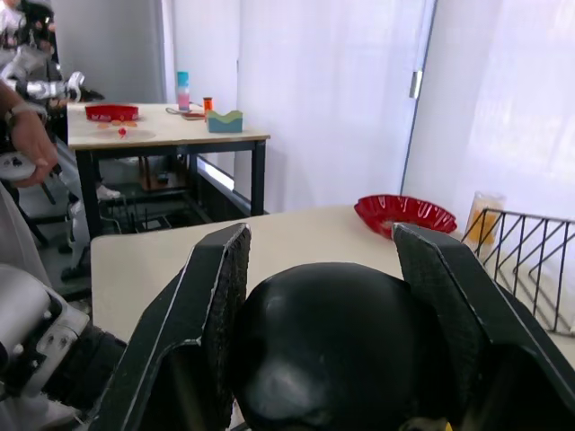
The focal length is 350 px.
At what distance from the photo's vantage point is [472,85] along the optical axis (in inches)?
34.25

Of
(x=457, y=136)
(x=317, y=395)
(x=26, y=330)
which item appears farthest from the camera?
(x=457, y=136)

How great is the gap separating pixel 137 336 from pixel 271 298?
1.12 inches

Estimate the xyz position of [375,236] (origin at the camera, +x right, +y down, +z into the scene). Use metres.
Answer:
(0.200, 0.052, 0.787)

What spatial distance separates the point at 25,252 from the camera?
648 millimetres

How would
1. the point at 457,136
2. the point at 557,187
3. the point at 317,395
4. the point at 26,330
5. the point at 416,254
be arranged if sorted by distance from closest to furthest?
1. the point at 317,395
2. the point at 416,254
3. the point at 26,330
4. the point at 557,187
5. the point at 457,136

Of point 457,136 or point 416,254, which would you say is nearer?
point 416,254

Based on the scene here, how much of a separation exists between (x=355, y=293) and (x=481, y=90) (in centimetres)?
95.7

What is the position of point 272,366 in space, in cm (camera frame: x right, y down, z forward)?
(-0.3, 2.9, 6.6)

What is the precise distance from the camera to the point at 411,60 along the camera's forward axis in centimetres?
102.4

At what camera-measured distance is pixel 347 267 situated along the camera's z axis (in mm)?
84

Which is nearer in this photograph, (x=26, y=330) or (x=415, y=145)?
(x=26, y=330)

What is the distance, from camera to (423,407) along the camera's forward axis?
0.206ft

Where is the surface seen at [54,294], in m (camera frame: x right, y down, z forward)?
(-0.195, 0.068, 0.292)

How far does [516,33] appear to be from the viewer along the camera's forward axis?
773 mm

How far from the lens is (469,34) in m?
0.864

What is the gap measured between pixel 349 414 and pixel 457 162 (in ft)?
3.226

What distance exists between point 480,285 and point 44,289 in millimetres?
327

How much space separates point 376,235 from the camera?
79.2cm

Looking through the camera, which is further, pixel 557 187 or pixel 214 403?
pixel 557 187

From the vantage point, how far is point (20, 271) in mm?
278

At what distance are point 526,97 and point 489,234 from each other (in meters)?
0.345

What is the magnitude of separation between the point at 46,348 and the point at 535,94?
93.8 centimetres
